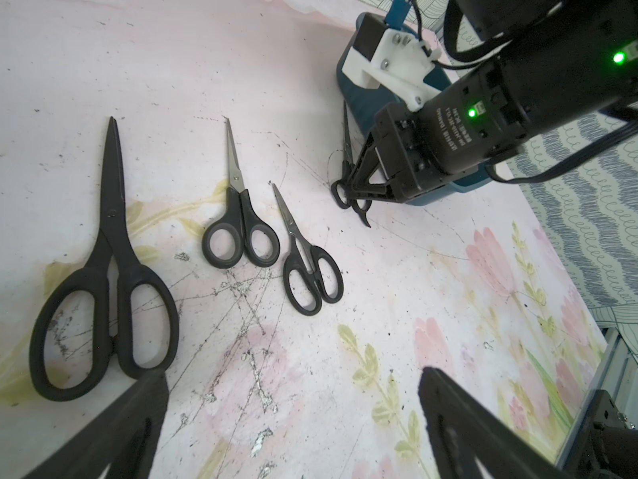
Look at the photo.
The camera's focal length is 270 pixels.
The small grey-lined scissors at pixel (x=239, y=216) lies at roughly 8.5 inches from the camera.
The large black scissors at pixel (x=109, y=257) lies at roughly 6.2 inches from the camera.
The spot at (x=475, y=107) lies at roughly 7.0 inches from the camera.
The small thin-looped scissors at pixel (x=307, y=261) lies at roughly 9.7 inches from the camera.
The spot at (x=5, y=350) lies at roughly 4.9 inches from the camera.
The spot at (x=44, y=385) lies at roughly 4.8 inches from the camera.
